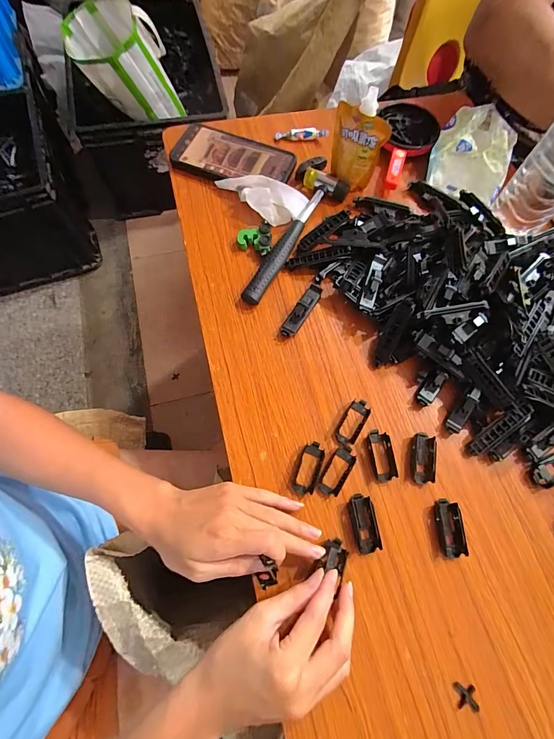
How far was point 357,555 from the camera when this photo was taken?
12.72 inches

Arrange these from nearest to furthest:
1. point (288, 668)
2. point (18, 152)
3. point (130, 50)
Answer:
point (288, 668) → point (130, 50) → point (18, 152)

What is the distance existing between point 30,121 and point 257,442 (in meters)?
1.273

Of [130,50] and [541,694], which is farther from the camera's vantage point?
[130,50]

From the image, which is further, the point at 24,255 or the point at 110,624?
the point at 24,255

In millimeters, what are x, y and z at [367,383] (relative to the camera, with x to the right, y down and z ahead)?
(102, 14, 382)

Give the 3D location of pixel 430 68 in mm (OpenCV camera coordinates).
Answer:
(367, -712, 787)

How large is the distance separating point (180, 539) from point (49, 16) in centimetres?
196.7

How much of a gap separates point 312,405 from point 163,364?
31.21 inches

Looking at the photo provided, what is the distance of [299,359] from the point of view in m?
0.391

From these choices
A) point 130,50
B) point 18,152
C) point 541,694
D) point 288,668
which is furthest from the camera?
point 18,152

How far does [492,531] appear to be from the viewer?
0.333 m

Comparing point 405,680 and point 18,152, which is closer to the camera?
point 405,680

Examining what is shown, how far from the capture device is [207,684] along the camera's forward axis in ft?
0.810

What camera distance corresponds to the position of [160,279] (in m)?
1.187

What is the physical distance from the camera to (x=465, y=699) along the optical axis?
0.289m

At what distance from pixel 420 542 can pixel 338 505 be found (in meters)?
0.084

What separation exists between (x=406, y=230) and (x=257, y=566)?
38.6cm

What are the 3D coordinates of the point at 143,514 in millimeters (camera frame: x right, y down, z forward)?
(-114, 125, 313)

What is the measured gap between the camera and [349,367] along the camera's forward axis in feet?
1.280

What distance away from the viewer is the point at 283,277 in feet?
1.408

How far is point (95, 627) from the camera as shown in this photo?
16.30 inches

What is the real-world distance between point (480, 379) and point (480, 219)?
230 millimetres
